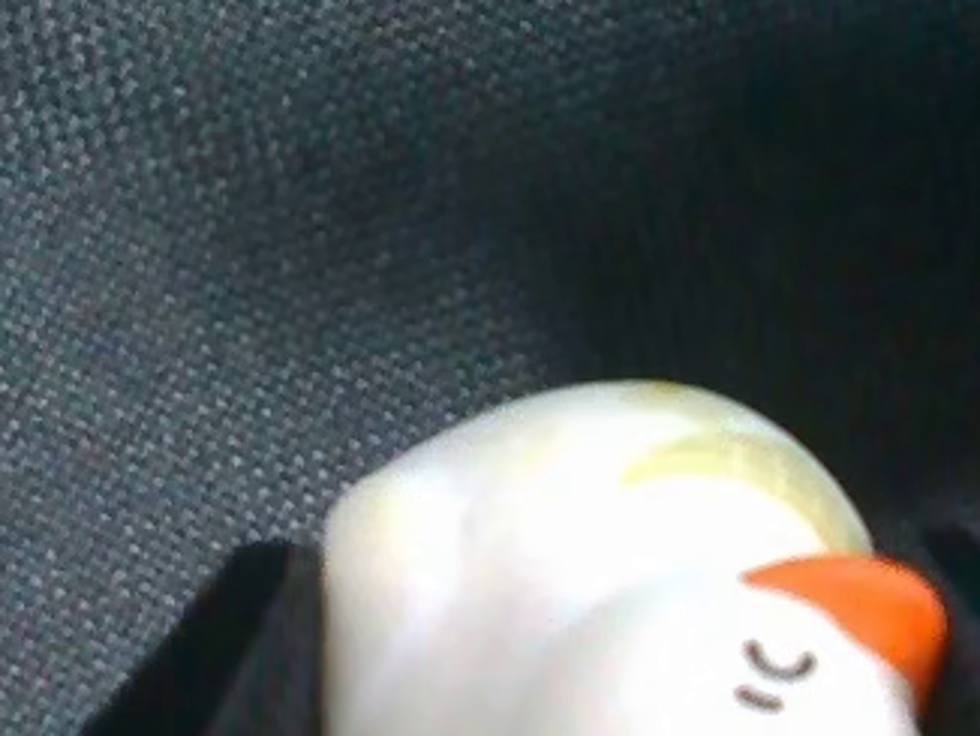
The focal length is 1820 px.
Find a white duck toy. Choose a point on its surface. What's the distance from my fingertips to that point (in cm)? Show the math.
Where the fingertips would meet: pixel (590, 665), depth ≈ 12.4 cm
White duck toy: pixel (626, 668), depth ≈ 9.8 cm
Forward = object depth − fingertip depth = 9.8 − 12.4 = -2.6 cm
Right of the fingertips ≈ 0.1 cm
Down from the fingertips ≈ -0.6 cm
Straight-line distance = √(forward² + right² + down²) = √((-2.6)² + 0.1² + (-0.6)²) = 2.7 cm
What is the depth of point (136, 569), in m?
0.17
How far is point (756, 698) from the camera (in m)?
0.10
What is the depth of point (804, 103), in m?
0.17
